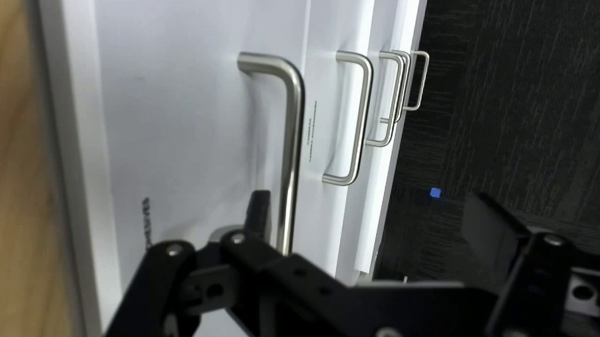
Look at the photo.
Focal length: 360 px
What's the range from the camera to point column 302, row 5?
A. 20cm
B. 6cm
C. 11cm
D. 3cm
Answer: A
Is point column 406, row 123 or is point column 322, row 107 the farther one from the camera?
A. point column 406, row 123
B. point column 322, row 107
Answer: A
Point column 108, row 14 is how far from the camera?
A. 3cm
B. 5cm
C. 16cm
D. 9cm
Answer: D
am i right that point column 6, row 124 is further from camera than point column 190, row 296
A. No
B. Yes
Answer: A
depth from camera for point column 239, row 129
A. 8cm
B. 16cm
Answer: B
